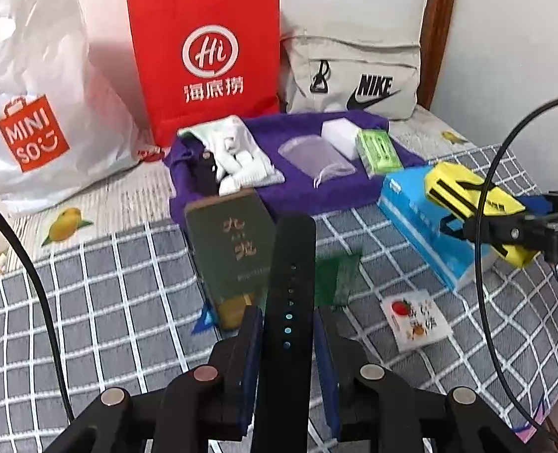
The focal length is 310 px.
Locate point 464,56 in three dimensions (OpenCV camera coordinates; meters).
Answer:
(0.492, -0.463, 0.612)

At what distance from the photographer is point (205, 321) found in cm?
27.1

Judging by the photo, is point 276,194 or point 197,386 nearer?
point 197,386

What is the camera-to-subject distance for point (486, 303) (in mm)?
291

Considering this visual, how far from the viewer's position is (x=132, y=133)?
0.43 m

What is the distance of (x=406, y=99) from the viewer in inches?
22.61

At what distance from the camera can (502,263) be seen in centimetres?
32.3

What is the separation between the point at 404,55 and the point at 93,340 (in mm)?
723

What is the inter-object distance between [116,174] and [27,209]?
16.4cm

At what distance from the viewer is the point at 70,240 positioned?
33.8 centimetres

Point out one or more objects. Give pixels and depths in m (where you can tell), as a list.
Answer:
- small white sachet [416, 319]: 0.275 m
- Miniso bag [27, 105]
- dark green box [237, 250]: 0.260 m
- checked bedspread [108, 289]: 0.286 m
- Nike bag [351, 81]: 0.506 m
- red paper bag [206, 60]: 0.408 m

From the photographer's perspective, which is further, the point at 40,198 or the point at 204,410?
the point at 40,198

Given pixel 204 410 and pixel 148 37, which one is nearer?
pixel 204 410

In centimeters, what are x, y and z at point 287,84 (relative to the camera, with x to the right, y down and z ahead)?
(1.4, -26.1, 51.9)

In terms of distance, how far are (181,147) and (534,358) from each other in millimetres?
534

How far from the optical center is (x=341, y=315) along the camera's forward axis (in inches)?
11.21

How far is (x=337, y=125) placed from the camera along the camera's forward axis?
19.10 inches

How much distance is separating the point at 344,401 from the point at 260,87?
492 mm
